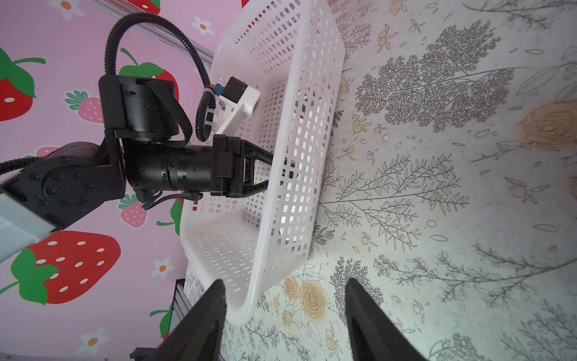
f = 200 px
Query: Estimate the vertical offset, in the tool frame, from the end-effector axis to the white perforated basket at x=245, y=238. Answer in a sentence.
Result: The up/down offset of the white perforated basket at x=245, y=238 from the tool axis, in gripper coordinates, is 15.3 cm down.
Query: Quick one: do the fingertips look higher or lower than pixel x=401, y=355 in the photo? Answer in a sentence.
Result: The fingertips are higher in the photo.
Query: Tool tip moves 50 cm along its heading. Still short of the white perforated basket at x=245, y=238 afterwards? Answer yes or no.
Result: no
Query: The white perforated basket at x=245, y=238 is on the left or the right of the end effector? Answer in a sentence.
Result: Compared with the jaws, the white perforated basket at x=245, y=238 is off to the left.
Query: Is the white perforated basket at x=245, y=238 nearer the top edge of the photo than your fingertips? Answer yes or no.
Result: Yes.
